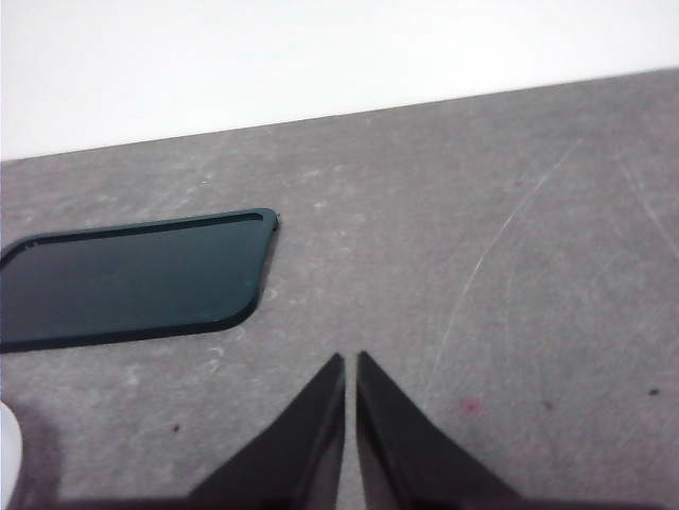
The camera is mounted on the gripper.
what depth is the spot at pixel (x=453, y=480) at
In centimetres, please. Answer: Approximately 7.0 cm.
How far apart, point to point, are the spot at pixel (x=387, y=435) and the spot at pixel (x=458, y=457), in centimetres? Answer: Approximately 1.2 cm.
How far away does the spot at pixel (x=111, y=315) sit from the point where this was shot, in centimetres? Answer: Approximately 35.5 cm.
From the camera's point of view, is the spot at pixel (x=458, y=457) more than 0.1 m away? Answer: Nope.
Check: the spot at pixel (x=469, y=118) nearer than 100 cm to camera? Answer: Yep.
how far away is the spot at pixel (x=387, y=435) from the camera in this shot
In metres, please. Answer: Approximately 0.082 m.
